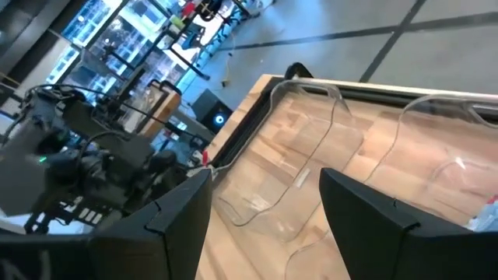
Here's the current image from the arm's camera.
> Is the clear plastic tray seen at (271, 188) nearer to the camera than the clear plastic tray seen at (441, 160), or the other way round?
the clear plastic tray seen at (441, 160)
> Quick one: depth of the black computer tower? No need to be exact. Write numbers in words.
seventy-eight inches
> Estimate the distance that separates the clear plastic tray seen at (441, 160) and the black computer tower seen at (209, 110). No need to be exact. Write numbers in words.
seventy inches
